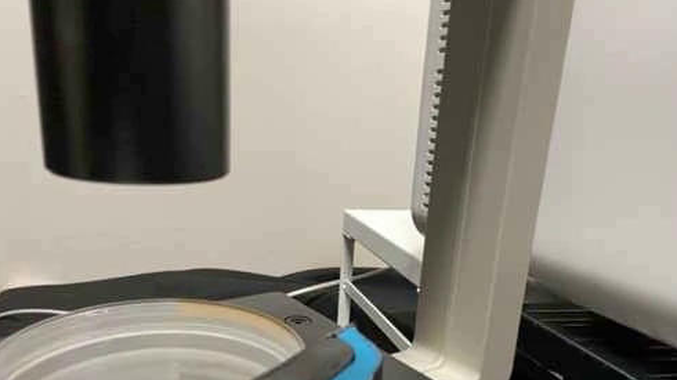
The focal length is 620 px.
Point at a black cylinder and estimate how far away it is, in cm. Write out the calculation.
Pixel: (134, 76)
Edges: (36, 68), (228, 68)
Apparent size = 228 - 36 = 192 px
Physical size ≈ 4.3 cm
Distance = focal length × physical size / apparent size = 620 × 4.3 / 192 = 13.9 cm
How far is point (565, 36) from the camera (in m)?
0.22
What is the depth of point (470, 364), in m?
0.26
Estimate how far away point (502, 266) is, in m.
0.24
